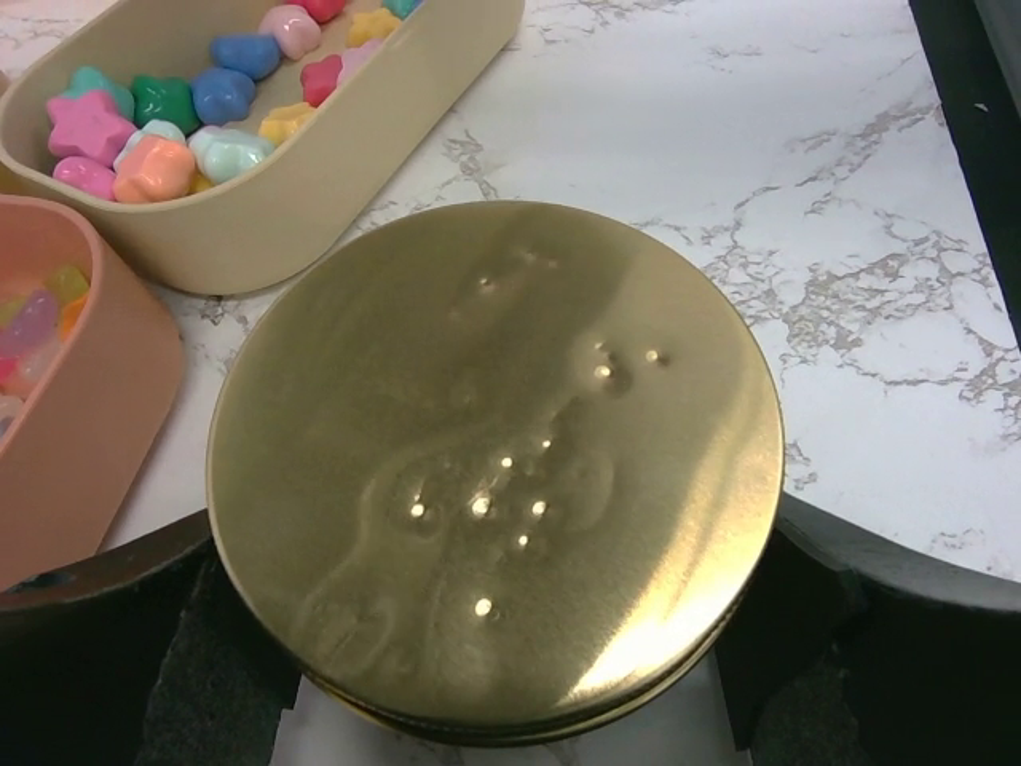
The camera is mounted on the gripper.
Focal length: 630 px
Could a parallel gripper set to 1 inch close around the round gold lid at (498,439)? No
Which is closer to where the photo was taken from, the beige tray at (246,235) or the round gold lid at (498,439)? The round gold lid
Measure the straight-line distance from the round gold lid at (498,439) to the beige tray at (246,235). 12.1 centimeters
